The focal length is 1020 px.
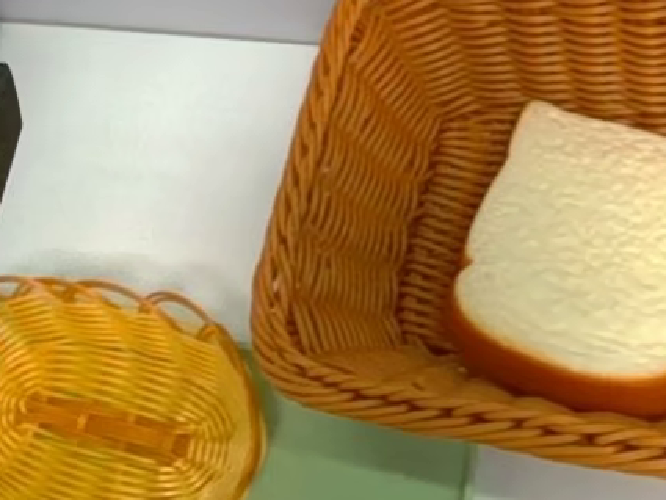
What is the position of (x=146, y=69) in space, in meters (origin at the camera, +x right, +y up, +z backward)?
(-0.105, 0.101, -0.561)

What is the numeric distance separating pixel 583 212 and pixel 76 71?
1.011ft

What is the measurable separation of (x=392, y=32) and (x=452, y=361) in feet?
0.478

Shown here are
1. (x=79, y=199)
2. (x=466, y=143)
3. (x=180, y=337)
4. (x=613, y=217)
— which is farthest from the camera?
(x=79, y=199)

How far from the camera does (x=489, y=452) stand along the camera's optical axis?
0.443 meters

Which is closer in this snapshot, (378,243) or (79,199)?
(378,243)

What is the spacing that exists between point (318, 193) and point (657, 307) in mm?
137

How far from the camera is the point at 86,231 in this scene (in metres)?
0.531

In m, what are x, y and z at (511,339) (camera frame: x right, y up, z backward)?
(0.064, -0.031, -0.375)

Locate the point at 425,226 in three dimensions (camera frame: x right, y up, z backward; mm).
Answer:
(42, 12, -472)

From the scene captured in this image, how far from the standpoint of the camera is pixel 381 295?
0.452m

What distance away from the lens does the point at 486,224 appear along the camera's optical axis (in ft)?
1.346

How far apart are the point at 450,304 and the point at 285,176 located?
0.083m

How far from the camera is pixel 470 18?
1.454 ft

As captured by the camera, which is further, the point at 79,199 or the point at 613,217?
the point at 79,199

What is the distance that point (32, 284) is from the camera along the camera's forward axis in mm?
462

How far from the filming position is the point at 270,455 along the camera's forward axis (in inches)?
18.23

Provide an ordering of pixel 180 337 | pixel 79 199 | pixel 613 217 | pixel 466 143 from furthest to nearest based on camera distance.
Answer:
1. pixel 79 199
2. pixel 466 143
3. pixel 180 337
4. pixel 613 217

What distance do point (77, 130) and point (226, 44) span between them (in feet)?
0.312

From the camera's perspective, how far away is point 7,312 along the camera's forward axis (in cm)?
47.5

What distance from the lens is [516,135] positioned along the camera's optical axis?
0.442 meters

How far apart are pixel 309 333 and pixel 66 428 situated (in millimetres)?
143

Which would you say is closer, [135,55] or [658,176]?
[658,176]
